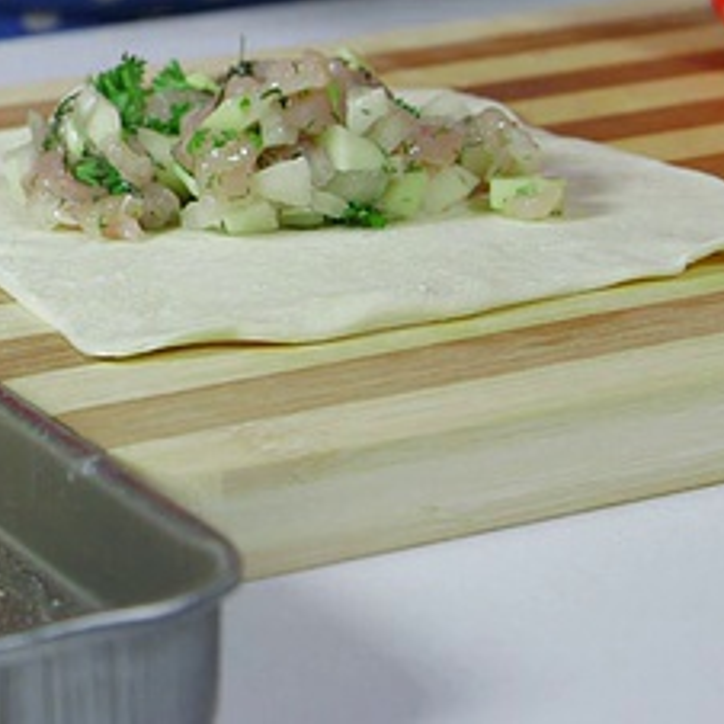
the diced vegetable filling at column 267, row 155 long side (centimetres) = 10.9
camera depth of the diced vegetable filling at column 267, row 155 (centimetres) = 90.7
